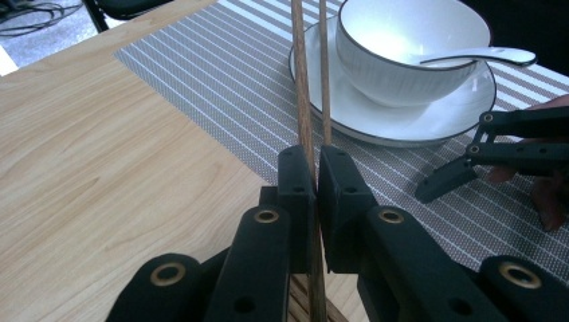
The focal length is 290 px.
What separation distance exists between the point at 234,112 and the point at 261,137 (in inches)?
1.57

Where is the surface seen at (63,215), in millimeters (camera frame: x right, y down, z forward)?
(-160, 40, 210)

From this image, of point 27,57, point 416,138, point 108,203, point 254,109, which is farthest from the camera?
point 27,57

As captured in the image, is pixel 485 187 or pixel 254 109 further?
pixel 254 109

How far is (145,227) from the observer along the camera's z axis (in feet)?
0.669

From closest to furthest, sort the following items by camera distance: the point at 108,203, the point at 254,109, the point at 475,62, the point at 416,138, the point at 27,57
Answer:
the point at 475,62 → the point at 108,203 → the point at 416,138 → the point at 254,109 → the point at 27,57

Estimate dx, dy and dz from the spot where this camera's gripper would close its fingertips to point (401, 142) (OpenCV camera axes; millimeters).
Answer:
(75, -19, 97)

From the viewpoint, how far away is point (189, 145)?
24.5 centimetres

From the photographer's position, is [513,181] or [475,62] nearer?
[475,62]

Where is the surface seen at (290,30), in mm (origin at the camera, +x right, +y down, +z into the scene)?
(9, -153, 340)

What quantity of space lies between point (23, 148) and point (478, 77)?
398 millimetres

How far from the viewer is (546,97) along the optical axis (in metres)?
0.279

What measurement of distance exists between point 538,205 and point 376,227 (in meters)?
0.213

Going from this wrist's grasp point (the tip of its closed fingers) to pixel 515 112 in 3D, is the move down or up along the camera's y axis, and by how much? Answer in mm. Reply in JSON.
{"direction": "up", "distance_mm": 36}

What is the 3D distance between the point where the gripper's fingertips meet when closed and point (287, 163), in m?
0.020

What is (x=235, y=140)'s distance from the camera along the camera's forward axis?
0.813ft

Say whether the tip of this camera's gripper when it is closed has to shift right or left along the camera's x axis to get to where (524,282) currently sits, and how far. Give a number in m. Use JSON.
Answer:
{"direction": "right", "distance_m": 0.035}

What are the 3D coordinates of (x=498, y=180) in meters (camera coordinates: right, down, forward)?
(0.147, 0.014, 0.197)

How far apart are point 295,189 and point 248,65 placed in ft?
0.825

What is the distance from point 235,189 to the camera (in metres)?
0.221

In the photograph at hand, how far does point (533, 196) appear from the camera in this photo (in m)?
0.211

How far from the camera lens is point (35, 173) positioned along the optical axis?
9.06 inches

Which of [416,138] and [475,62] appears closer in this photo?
[475,62]

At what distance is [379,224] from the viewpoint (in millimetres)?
69

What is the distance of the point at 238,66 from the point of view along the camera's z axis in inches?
11.97

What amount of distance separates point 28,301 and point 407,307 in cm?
22.6

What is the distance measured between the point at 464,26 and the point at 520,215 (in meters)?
0.152
